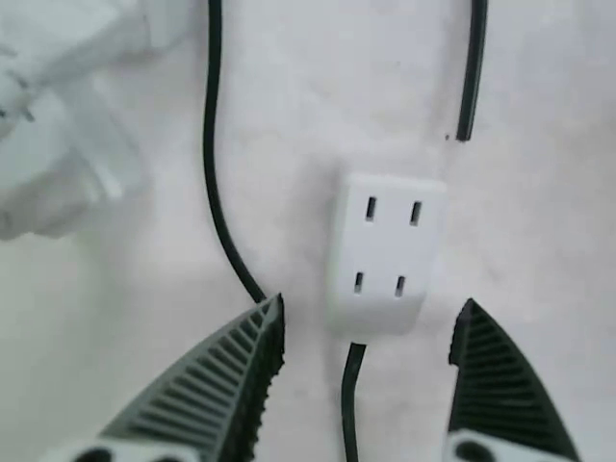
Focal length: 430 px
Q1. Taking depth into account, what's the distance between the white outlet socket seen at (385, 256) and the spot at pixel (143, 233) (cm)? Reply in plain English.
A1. The straight-line distance between the white outlet socket seen at (385, 256) and the spot at pixel (143, 233) is 8 centimeters.

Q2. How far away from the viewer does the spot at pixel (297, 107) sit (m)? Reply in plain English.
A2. The spot at pixel (297, 107) is at a depth of 0.13 meters.

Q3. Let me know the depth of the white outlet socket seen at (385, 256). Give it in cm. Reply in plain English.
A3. Looking through the camera, the white outlet socket seen at (385, 256) is about 14 centimeters away.

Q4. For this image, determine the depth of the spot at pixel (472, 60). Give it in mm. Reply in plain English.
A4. Looking through the camera, the spot at pixel (472, 60) is about 124 millimeters away.

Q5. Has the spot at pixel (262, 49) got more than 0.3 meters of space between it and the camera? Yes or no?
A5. No

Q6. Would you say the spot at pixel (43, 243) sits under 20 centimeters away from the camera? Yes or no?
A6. Yes

